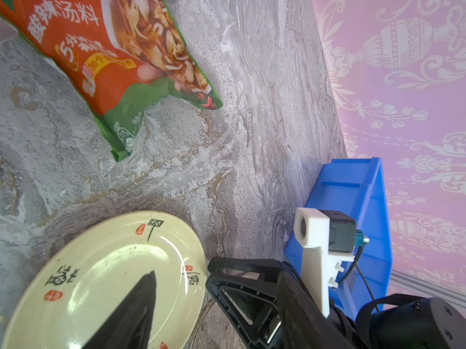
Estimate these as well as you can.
**Question:** Would turning the camera to the left make the soup packet at (108,36) drift toward the edge of the frame?
**Answer:** No

**Question:** If you read the photo like a line of Hebrew text, does the plastic bin at (349,188) come after or before the middle?
**Answer:** Before

**Question:** Would the centre of the photo get closer to the plastic bin at (349,188) if the plastic bin at (349,188) were nudged slightly leftward?
**Answer:** Yes

